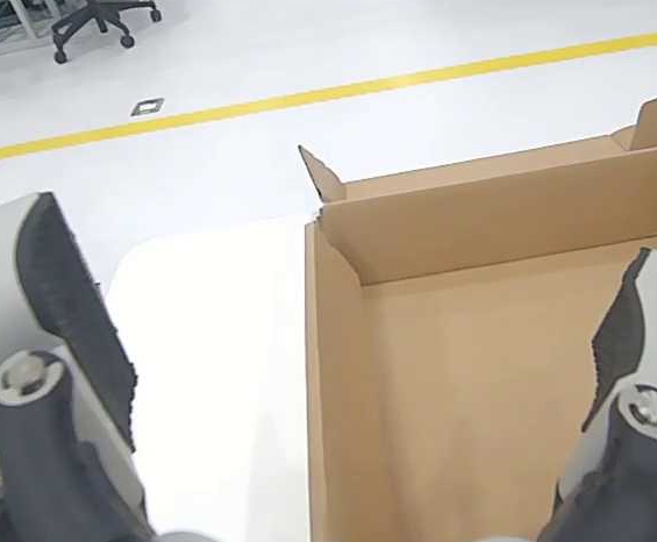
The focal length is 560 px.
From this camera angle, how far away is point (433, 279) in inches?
16.00

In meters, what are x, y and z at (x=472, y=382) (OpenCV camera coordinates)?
(0.087, 0.067, 0.341)

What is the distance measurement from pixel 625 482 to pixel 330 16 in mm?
2833

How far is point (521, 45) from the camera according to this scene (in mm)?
2086

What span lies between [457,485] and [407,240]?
169 mm

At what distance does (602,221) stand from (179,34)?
286.1 cm

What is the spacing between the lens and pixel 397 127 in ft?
6.11

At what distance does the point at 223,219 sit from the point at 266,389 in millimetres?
1371

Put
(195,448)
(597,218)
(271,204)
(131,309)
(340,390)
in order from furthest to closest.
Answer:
1. (271,204)
2. (131,309)
3. (597,218)
4. (195,448)
5. (340,390)

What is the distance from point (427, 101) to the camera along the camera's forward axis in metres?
1.94

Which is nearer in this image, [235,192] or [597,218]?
[597,218]

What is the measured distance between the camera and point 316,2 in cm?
276.4

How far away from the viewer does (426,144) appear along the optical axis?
5.808 ft

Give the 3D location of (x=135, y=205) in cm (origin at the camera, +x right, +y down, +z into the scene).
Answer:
(-64.0, -21.8, 184.0)

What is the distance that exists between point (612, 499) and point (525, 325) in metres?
0.30

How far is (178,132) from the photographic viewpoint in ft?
6.92

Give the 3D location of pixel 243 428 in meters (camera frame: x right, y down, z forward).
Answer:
(-0.054, 0.100, 0.363)

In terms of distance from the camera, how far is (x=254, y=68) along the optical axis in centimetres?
237.7

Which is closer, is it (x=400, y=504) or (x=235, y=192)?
(x=400, y=504)

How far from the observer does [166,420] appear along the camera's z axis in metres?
0.38

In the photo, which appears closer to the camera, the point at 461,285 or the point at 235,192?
the point at 461,285

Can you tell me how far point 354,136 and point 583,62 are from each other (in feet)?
2.93

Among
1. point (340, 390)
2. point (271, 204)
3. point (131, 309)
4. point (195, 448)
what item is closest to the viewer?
point (340, 390)
